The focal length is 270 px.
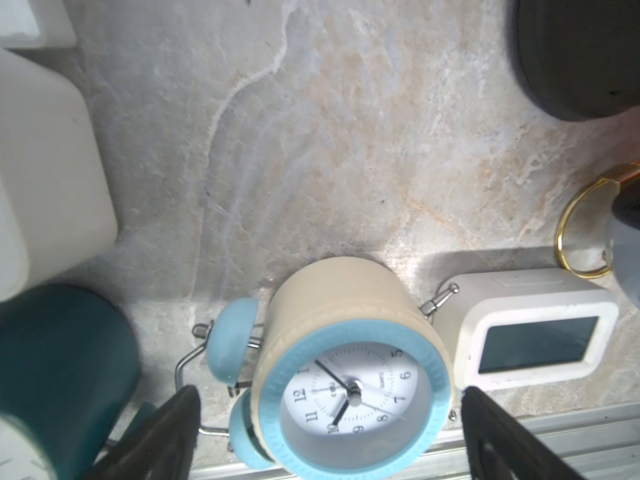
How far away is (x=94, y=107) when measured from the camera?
114 mm

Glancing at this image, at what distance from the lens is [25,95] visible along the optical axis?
0.282 ft

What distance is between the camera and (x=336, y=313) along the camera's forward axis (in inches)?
3.66

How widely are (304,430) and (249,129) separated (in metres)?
0.124

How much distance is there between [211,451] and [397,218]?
0.571 feet

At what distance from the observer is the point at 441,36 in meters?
0.116

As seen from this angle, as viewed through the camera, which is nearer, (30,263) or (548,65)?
(30,263)

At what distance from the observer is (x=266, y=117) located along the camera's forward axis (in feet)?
0.392

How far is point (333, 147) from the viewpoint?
12.5 centimetres

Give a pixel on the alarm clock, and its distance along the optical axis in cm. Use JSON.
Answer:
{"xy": [352, 375], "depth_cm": 10.9}

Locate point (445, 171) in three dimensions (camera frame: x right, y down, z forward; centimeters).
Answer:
(6.4, -3.2, 13.2)

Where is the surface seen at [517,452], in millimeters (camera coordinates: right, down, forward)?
(49, 49, 63)

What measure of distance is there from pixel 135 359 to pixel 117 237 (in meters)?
0.059

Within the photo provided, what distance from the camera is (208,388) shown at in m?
0.156

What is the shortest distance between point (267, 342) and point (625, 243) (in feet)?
0.510

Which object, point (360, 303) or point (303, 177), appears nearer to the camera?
point (360, 303)

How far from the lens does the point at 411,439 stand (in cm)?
11.0
